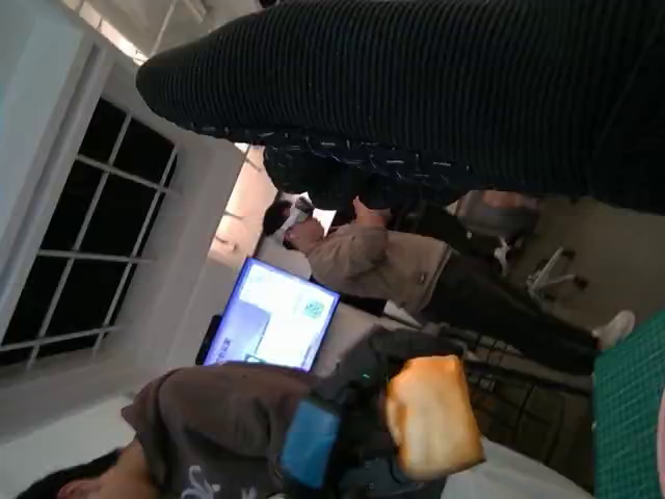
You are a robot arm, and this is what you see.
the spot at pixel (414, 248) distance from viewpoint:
139 cm
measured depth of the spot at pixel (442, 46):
8 cm
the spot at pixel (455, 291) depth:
135 cm
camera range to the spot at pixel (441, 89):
8 cm
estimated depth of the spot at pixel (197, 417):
61 cm
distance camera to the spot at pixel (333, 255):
141 cm
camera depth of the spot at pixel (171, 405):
62 cm
